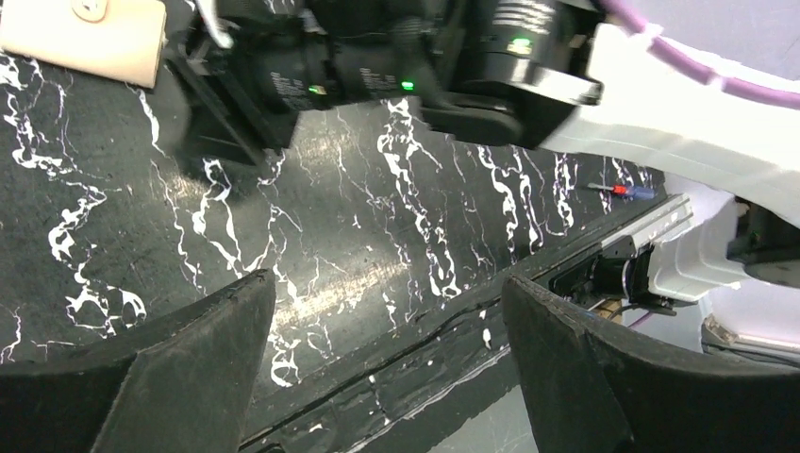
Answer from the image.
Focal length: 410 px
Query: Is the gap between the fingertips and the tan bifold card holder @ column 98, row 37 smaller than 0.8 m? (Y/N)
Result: Y
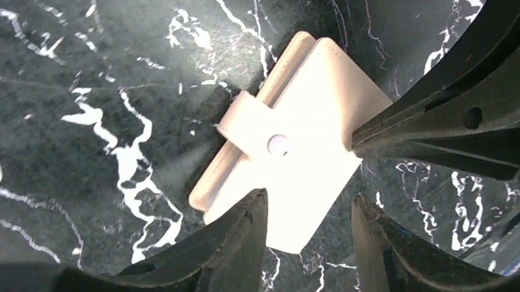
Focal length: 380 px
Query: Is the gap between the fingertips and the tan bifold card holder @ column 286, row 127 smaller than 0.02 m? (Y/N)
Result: N
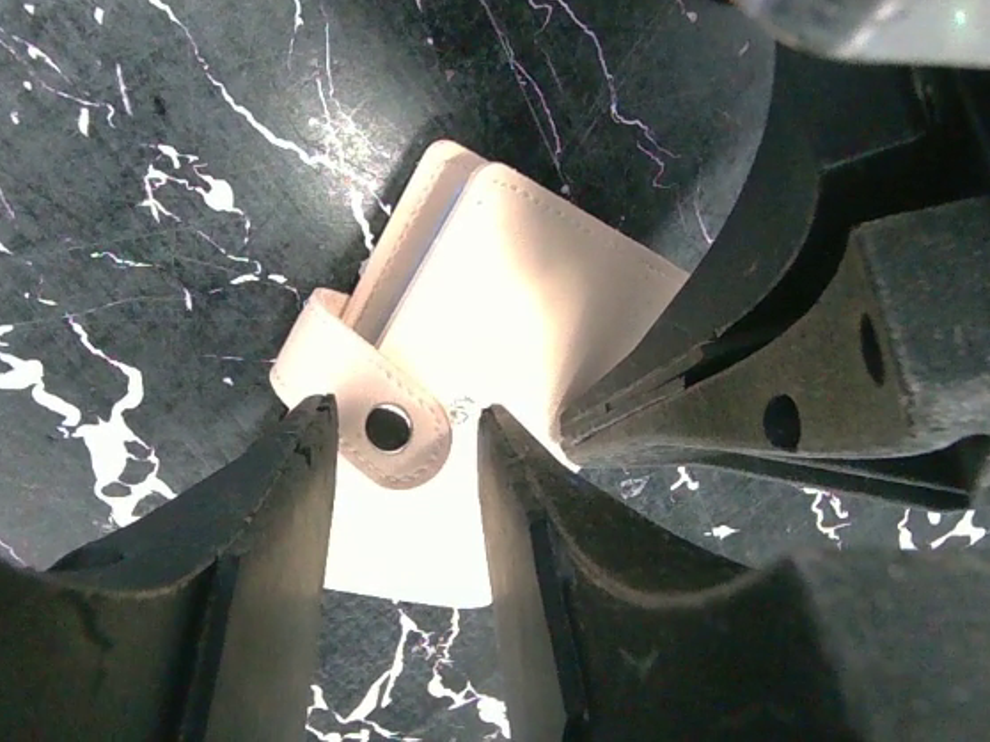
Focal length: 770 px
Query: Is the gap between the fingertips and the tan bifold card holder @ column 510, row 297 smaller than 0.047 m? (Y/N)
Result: Y
